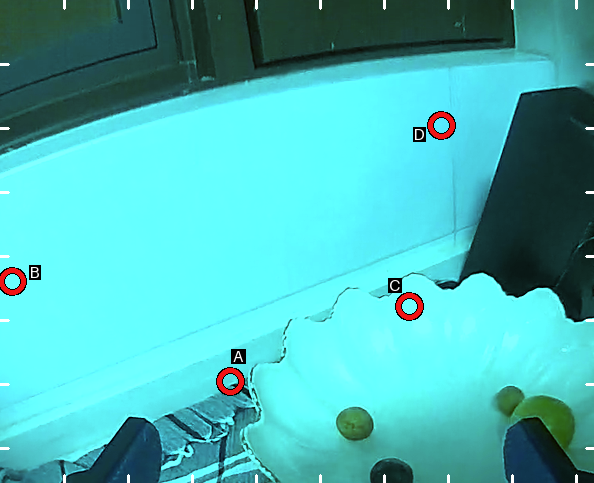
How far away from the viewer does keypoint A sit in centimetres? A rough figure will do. 43 cm
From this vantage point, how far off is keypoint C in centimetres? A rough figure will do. 42 cm
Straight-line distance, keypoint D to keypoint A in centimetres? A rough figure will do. 33 cm
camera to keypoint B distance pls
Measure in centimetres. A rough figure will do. 33 cm
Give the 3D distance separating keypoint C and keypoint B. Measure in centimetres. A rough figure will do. 34 cm
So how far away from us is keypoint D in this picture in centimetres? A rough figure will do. 47 cm
